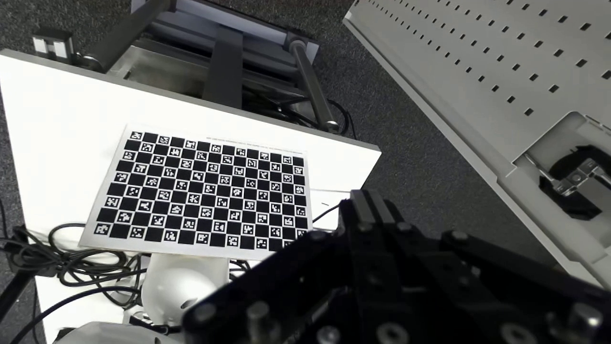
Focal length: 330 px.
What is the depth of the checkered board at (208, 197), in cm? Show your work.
Physical size ≈ 29.8 cm
Edges: (101, 186), (309, 209)
Apparent size = √((309 − 101)² + (209 − 186)²) = 209 px
Distance = focal length × physical size ÷ apparent size = 330 × 29.8 ÷ 209 = 47.1 cm
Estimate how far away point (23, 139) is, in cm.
51.2
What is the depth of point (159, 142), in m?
0.514
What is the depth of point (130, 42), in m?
0.661
